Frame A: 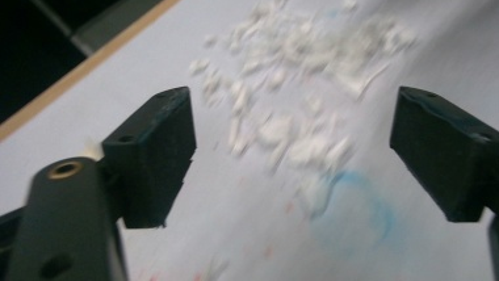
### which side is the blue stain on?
Right.

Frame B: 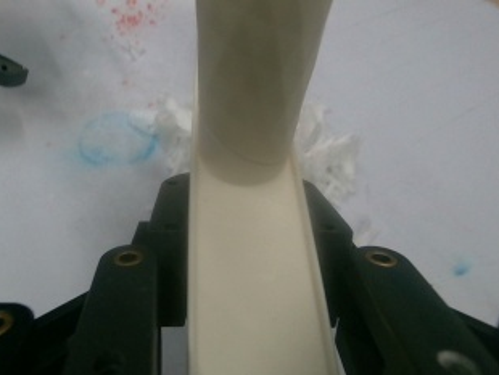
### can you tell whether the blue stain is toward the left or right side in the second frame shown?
Left.

